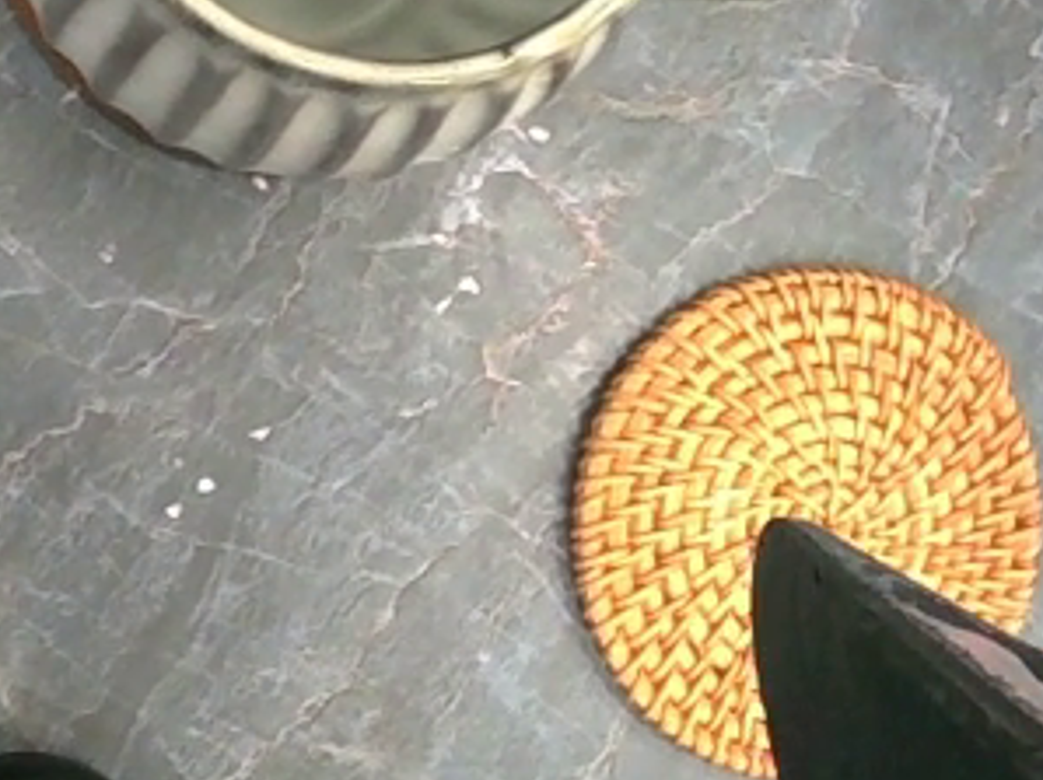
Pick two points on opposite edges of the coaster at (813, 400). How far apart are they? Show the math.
Actual size ≈ 9.7 cm
Edge pixels: (591, 621), (1006, 376)
Size in pixels = sqrt((1006 - 591)^2 + (621 - 376)^2) = 482 px
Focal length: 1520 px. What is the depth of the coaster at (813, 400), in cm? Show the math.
Depth = focal length * actual size / size in pixels = 1520 * 9.7 / 482 = 30.6 cm
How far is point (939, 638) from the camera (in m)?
0.108
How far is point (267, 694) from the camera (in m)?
0.279
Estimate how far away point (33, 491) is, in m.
0.270
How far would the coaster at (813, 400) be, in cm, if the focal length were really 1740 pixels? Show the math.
Depth = focal length * actual size / size in pixels = 1740 * 9.7 / 482 = 35.0 cm
